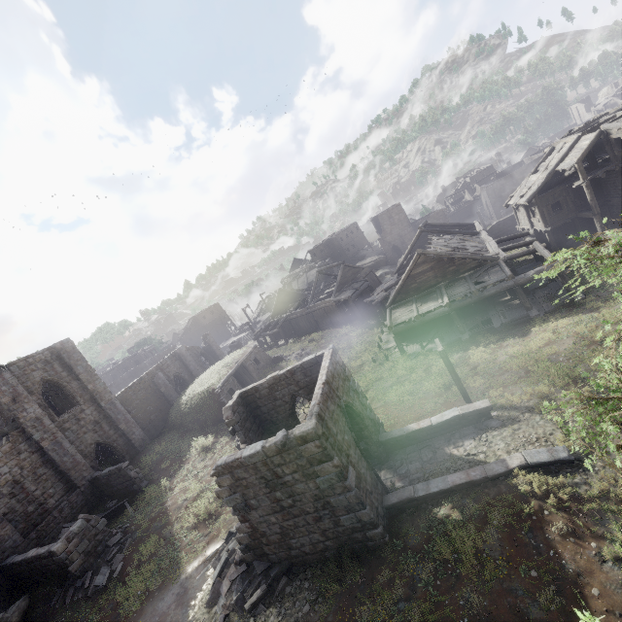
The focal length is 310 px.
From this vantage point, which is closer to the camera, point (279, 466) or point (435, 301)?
point (279, 466)

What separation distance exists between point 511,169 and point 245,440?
72.5 metres

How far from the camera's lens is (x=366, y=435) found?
44.2 feet

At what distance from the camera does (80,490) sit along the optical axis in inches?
824

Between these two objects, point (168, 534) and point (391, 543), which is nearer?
point (391, 543)

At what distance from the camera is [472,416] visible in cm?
1295

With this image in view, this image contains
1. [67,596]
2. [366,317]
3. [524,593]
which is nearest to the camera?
[524,593]

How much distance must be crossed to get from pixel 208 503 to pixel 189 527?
1354mm

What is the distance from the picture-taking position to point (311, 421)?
9.58 metres

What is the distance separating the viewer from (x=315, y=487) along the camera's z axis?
9.96 m

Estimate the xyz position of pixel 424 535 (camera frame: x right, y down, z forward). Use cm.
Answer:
(353, 699, 970)

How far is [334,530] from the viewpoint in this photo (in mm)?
10398

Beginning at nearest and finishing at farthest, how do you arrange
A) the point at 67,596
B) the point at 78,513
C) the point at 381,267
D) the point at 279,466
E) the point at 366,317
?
the point at 279,466, the point at 67,596, the point at 78,513, the point at 366,317, the point at 381,267

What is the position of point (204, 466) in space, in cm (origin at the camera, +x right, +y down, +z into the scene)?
(-712, 1043, 2080)

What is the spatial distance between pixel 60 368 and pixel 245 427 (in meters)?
17.8

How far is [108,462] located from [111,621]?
49.7 ft

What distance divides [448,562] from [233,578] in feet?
25.7

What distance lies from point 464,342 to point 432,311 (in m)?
3.00

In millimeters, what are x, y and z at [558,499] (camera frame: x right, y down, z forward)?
(6816, 5182, 8570)

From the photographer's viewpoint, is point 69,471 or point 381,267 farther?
point 381,267

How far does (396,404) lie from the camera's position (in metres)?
18.5

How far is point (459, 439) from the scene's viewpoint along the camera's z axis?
12.8 metres

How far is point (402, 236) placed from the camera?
54.8 metres
